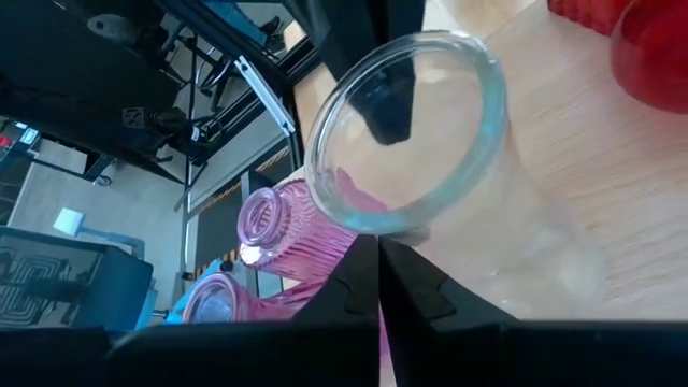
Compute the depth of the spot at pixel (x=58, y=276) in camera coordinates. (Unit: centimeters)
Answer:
164.4 cm
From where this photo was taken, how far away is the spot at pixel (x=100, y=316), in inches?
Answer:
62.4 in
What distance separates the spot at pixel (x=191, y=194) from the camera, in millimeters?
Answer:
2486 mm
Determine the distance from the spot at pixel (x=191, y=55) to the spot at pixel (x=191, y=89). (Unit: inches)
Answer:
11.5 in
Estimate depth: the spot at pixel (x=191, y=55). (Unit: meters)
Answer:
3.071 m
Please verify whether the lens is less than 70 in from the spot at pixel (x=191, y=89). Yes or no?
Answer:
no
